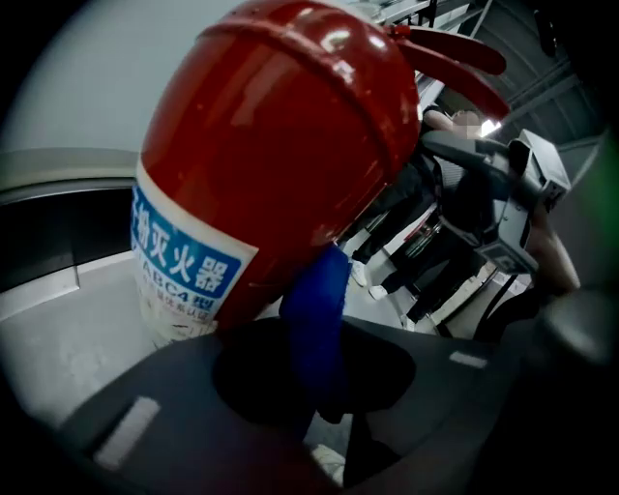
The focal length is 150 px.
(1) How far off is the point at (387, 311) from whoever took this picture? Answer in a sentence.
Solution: From the look of it, the point at (387, 311) is 0.992 m from the camera.
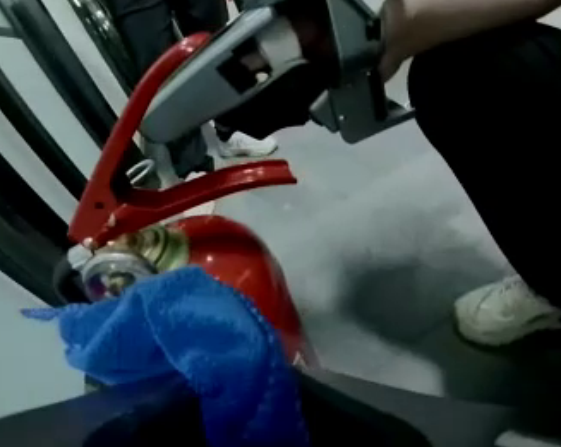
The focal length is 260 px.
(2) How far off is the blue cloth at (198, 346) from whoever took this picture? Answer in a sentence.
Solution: From the look of it, the blue cloth at (198, 346) is 0.083 m from the camera.
